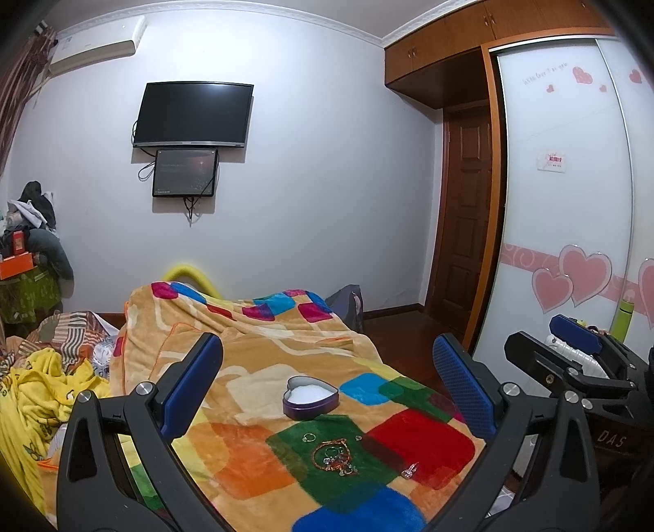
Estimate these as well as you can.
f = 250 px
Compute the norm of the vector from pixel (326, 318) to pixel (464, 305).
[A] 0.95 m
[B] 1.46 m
B
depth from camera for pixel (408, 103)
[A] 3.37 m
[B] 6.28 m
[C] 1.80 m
C
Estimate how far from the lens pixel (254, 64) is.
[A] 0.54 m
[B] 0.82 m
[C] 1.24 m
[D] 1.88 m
C
